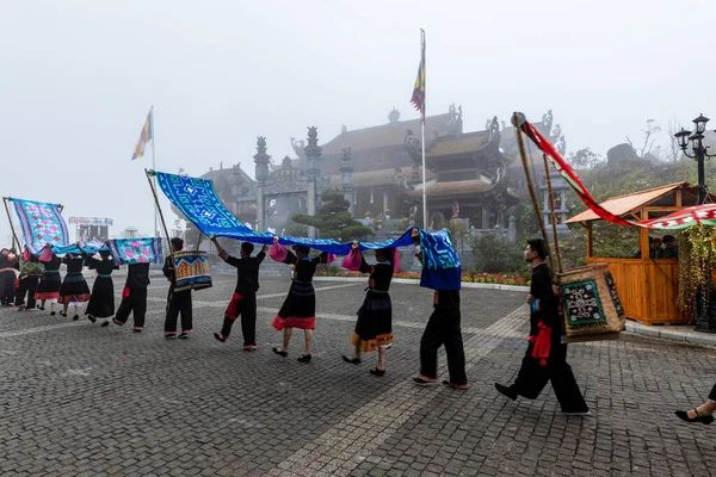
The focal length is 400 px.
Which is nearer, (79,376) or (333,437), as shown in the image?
(333,437)

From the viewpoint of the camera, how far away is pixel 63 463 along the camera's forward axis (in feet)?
10.0

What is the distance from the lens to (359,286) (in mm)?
17172

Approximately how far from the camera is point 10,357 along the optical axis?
6066 millimetres

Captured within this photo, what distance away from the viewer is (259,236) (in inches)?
222

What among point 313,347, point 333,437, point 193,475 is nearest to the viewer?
point 193,475

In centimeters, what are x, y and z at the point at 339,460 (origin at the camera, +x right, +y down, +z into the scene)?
(-15, 175, 312)

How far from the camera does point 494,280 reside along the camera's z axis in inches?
649

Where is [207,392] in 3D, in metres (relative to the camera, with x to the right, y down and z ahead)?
(-1.75, 1.79, 4.58)

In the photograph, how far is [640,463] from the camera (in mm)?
3055

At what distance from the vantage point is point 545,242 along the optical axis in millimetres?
3770

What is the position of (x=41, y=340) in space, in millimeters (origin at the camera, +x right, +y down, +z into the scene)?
(-5722, 1843, 7145)

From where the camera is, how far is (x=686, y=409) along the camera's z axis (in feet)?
13.4

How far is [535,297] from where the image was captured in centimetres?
411

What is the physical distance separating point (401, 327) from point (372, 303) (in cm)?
333

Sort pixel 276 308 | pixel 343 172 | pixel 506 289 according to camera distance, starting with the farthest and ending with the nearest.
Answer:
pixel 343 172 > pixel 506 289 > pixel 276 308

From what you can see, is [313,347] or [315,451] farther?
[313,347]

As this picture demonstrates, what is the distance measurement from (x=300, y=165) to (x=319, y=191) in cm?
1555

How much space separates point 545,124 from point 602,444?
4204 centimetres

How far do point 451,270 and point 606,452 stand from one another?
2263 millimetres

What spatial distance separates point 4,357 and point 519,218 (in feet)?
87.0

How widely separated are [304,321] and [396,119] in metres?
46.4

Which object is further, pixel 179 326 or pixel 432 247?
pixel 179 326
